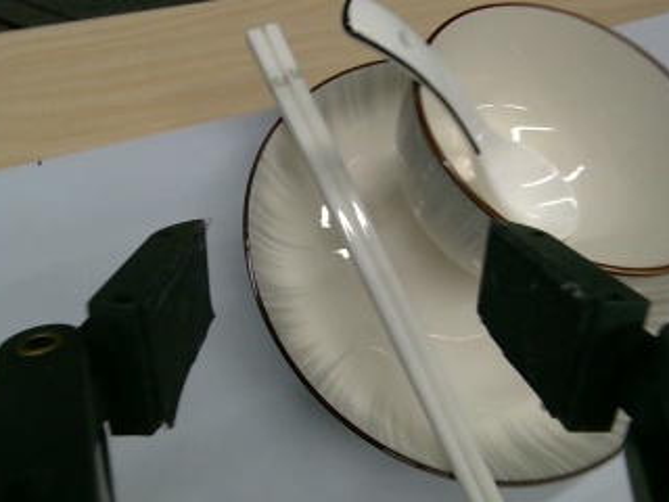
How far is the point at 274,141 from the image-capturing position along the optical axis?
183 mm

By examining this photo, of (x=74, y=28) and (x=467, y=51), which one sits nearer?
(x=467, y=51)

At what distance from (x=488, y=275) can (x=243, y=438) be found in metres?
0.11

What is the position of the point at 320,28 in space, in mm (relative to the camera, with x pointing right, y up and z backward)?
(-9, 138, -279)

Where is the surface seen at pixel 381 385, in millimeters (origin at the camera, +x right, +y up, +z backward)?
(17, -50, -171)

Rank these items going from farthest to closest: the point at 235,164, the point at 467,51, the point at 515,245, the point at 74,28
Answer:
the point at 74,28 > the point at 235,164 > the point at 467,51 > the point at 515,245

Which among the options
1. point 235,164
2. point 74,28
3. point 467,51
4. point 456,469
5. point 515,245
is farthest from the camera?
point 74,28

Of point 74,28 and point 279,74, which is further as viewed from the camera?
point 74,28

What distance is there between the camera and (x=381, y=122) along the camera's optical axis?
21.8 centimetres

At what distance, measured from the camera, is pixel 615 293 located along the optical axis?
75 mm

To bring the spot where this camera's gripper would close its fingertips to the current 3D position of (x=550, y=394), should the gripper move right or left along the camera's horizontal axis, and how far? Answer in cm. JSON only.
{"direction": "right", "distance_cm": 3.4}

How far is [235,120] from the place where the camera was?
220mm

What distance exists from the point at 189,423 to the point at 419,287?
104mm

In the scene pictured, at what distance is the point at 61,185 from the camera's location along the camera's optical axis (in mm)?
190

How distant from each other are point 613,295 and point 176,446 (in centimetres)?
14.5

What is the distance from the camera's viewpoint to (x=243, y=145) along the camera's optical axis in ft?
0.71

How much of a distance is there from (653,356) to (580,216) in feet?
0.43

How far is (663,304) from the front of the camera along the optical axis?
0.19 metres

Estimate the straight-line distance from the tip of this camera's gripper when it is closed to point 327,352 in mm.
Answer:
64

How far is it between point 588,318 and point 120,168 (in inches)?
7.54

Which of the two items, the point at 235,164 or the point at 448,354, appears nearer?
the point at 448,354

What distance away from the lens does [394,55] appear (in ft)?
0.45

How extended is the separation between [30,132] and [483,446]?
0.25 metres

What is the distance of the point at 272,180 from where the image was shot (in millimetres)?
182

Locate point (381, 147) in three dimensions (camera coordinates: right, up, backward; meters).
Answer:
(0.022, 0.049, -0.216)

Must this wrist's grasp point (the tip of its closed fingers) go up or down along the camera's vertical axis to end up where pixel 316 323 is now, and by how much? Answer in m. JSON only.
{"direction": "down", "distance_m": 0.020}

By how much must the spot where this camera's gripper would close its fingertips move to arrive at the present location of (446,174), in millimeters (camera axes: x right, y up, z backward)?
(28, 31, -24)
